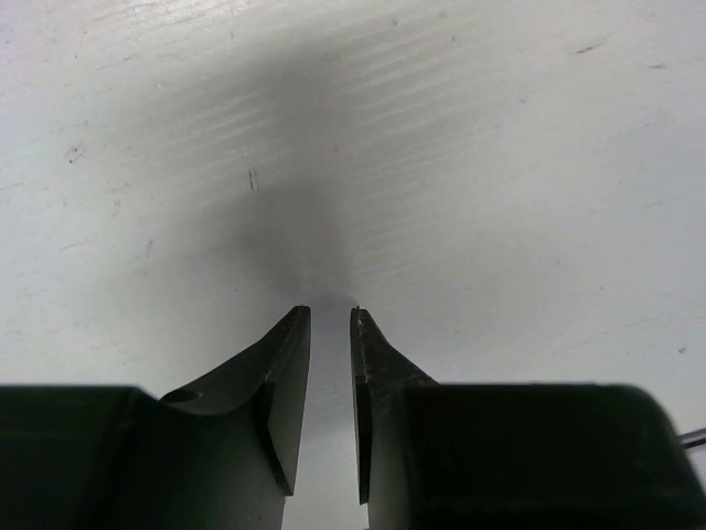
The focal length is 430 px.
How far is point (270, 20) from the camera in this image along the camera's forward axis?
0.356 feet

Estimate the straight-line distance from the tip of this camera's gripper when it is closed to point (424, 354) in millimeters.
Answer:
47

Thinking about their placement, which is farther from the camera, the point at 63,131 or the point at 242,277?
the point at 242,277

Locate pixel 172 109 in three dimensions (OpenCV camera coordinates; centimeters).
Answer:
(-4.7, -4.3, 11.6)

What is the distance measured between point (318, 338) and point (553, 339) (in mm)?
98

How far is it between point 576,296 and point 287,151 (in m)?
0.12

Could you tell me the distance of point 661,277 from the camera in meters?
0.17

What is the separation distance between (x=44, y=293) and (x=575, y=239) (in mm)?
182

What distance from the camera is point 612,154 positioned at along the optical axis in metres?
0.14

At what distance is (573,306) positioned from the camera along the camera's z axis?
0.17m

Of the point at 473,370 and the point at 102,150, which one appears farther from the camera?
the point at 473,370

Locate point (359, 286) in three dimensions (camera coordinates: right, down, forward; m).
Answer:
(0.005, 0.006, 0.153)

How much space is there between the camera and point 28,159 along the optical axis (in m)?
0.12

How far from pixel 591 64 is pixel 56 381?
20.7 cm

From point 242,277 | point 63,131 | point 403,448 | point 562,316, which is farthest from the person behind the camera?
point 562,316

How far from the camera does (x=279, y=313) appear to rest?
0.15 m

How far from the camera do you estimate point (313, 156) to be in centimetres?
12.8

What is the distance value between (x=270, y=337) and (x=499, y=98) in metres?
0.09

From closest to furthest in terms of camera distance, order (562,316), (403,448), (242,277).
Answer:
(403,448) → (242,277) → (562,316)

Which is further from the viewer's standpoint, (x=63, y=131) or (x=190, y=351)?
(x=190, y=351)

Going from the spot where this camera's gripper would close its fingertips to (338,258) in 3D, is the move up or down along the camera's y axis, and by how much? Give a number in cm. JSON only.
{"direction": "up", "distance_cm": 2.0}

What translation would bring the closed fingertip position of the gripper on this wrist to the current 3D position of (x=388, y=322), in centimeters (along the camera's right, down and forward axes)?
(2.2, 0.3, 1.4)

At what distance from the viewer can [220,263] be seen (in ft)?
0.47

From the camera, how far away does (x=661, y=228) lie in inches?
6.15

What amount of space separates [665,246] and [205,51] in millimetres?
171

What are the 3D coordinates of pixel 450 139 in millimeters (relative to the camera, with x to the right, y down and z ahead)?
(32, -39, 130)

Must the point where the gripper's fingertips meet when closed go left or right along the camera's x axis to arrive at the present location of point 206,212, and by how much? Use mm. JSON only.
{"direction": "left", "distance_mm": 37}
